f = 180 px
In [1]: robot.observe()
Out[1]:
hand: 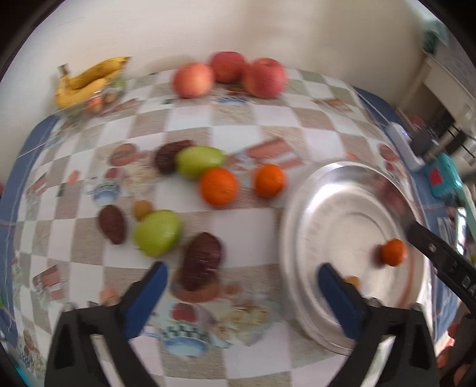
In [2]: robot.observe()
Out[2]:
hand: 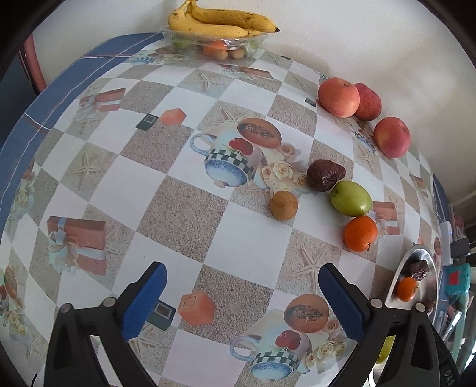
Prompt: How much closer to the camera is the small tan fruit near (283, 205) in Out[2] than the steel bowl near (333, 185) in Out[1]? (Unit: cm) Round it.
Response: 5 centimetres

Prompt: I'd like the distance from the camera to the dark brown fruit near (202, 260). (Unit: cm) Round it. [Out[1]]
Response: 15 centimetres

